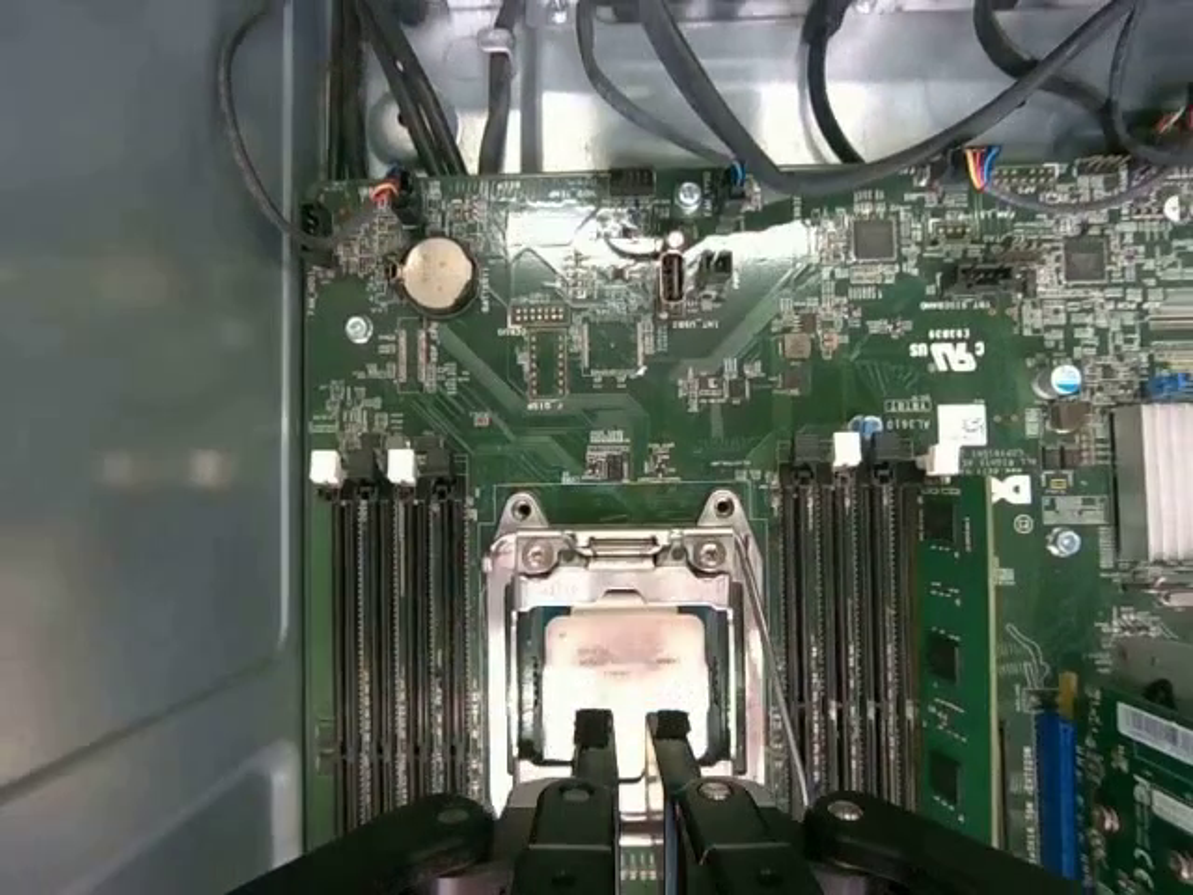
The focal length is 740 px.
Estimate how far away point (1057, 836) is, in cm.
19.1
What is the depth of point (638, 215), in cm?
21.0
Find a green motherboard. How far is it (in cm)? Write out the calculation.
Location: (653, 340)
Opposite edges: (306, 517), (1117, 524)
Apparent size = sqrt((1117 - 306)^2 + (524 - 517)^2) = 811 px
Real size ≈ 22.4 cm
Distance = focal length * real size / apparent size = 740 * 22.4 / 811 = 20.4 cm
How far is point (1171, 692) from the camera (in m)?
0.16
